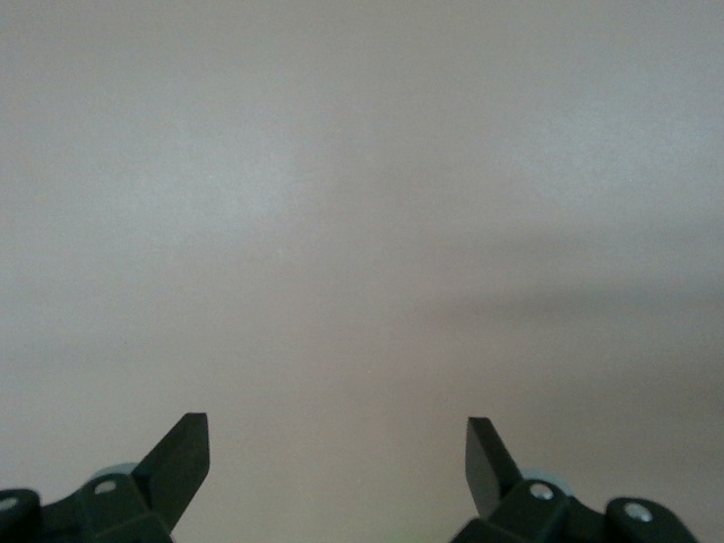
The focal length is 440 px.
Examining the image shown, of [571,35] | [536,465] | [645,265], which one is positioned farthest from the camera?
[536,465]

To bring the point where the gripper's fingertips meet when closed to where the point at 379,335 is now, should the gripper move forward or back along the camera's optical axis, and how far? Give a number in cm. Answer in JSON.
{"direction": "forward", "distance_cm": 45.2}

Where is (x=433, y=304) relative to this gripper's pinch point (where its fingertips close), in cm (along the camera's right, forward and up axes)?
(10.5, 44.5, 2.3)

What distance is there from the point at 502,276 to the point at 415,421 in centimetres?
24.2

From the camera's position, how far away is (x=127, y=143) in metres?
0.58

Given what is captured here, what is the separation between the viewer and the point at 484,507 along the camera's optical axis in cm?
12.9

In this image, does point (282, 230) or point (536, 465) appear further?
point (536, 465)

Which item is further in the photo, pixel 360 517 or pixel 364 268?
pixel 360 517

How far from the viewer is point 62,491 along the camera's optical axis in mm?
660

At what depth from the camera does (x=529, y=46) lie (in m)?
0.56

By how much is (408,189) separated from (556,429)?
40.4 centimetres

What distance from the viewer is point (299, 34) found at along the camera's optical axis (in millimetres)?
561

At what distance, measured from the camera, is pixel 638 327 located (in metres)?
0.61

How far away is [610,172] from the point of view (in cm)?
57.9

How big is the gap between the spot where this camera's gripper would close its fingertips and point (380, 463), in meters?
0.53

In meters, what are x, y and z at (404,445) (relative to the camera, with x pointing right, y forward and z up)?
(0.057, 0.639, -0.247)

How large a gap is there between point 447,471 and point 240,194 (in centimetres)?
49.5

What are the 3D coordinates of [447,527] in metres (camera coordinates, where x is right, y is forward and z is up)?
(0.123, 0.657, -0.379)

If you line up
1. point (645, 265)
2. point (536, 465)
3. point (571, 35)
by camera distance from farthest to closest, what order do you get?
point (536, 465), point (645, 265), point (571, 35)

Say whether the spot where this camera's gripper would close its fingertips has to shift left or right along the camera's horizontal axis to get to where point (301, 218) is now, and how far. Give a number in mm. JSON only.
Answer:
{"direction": "left", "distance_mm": 77}

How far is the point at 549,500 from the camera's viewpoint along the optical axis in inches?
3.99

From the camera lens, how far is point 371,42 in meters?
0.56

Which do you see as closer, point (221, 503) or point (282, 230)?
point (282, 230)

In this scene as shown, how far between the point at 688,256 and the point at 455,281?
12.55 inches

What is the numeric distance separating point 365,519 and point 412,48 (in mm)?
671

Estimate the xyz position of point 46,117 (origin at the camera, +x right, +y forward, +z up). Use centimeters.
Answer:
(-42.6, 58.1, 21.3)

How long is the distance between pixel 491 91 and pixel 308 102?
239mm
